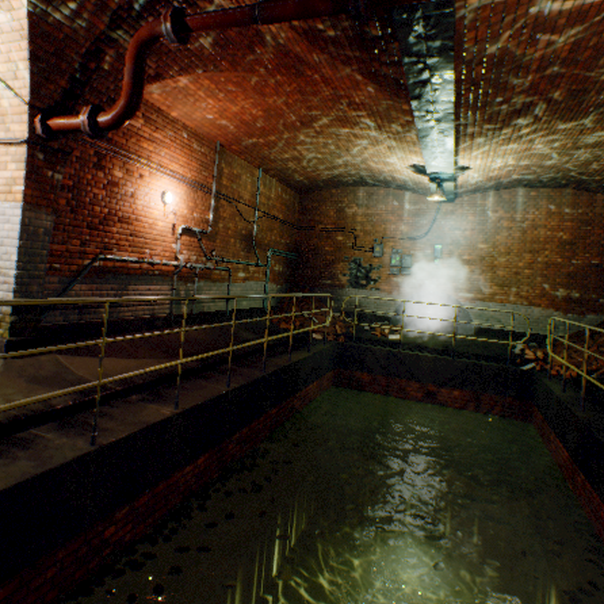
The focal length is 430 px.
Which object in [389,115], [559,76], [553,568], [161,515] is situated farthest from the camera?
[553,568]

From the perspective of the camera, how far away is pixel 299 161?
36.6 feet

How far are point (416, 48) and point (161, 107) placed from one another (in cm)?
472

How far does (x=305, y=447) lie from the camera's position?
1029 cm

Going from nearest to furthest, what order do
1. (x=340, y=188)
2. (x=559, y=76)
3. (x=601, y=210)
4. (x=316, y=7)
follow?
(x=316, y=7) < (x=559, y=76) < (x=601, y=210) < (x=340, y=188)

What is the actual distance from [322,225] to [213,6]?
32.0 feet

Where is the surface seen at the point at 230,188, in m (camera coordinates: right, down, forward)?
(-1.72, -2.75, 10.10)

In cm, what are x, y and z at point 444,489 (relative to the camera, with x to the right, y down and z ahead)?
(346, 452, 1126)

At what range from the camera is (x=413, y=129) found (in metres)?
7.55

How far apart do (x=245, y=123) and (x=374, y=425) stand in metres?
8.14

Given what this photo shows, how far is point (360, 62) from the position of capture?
219 inches

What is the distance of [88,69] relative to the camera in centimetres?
497

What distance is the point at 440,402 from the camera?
441 inches

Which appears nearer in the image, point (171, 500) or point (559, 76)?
point (171, 500)

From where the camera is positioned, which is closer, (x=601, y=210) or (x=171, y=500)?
(x=171, y=500)

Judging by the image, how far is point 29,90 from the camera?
4600 mm

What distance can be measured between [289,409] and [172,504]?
3871 mm

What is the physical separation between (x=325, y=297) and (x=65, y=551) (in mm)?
11232

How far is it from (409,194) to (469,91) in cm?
753

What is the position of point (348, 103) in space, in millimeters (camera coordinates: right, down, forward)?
(788, -3405, 7159)

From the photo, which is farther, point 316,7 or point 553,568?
point 553,568

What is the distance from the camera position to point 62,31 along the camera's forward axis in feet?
14.5

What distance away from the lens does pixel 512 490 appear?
424 inches
